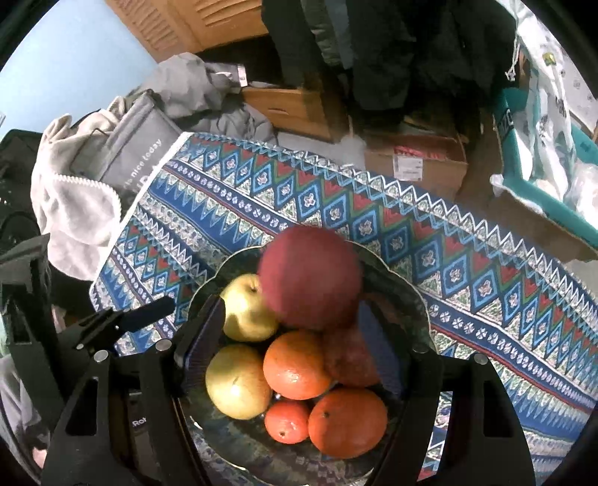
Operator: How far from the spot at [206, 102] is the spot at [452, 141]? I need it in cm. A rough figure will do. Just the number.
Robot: 71
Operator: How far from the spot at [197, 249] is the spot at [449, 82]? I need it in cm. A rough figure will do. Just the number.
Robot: 53
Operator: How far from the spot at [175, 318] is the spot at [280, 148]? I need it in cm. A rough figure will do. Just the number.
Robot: 27
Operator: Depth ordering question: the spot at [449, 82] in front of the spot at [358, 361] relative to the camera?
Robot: no
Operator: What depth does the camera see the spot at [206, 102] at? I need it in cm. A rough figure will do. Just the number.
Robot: 57
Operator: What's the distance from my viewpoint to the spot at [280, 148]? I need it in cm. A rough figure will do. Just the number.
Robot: 29
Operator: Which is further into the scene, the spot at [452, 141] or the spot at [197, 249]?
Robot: spot at [452, 141]
